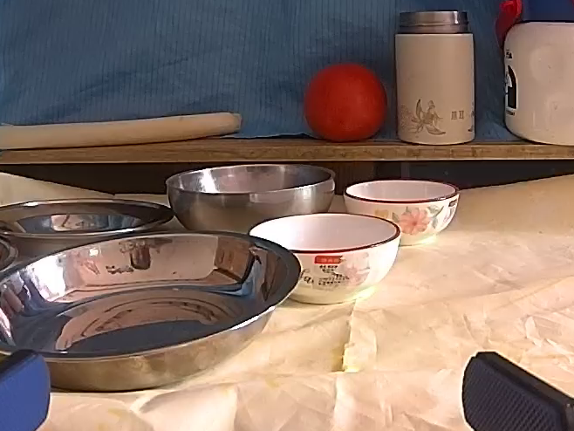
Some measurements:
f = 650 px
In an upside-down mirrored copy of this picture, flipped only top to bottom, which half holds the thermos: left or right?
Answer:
right
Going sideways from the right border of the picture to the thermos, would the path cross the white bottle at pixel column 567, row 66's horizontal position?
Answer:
yes
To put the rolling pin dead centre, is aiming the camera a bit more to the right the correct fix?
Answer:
no
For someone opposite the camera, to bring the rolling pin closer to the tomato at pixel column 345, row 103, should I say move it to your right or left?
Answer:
left
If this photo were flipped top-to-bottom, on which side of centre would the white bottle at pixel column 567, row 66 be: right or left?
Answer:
right
